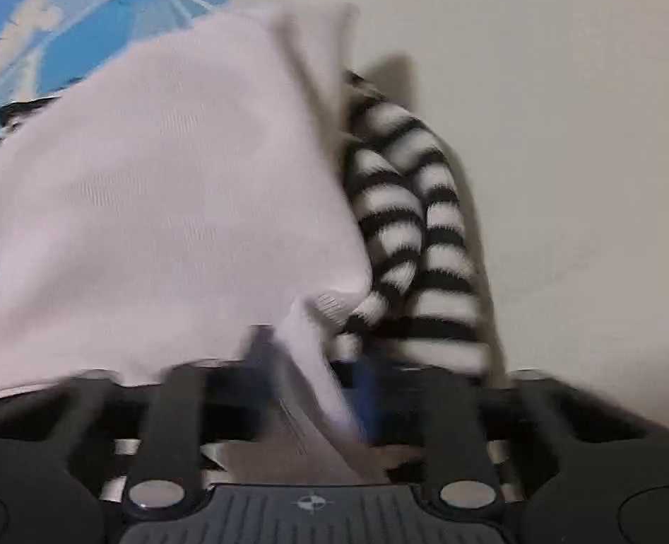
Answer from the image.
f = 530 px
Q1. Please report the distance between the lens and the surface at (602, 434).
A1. 0.076 meters

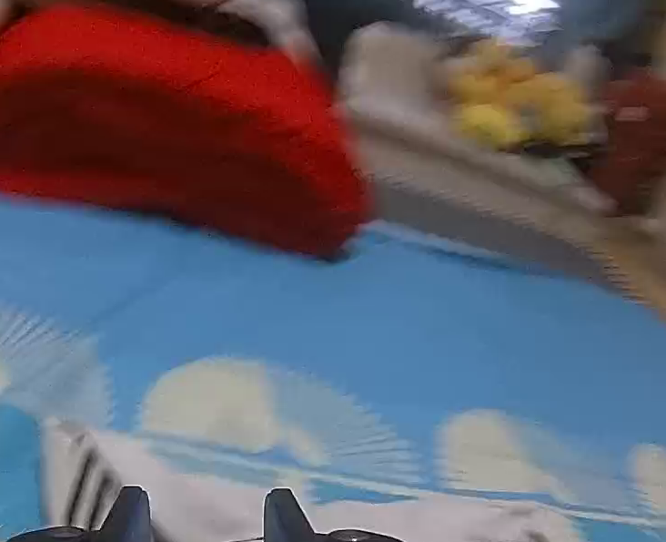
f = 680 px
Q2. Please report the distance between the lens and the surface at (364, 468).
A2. 0.658 meters

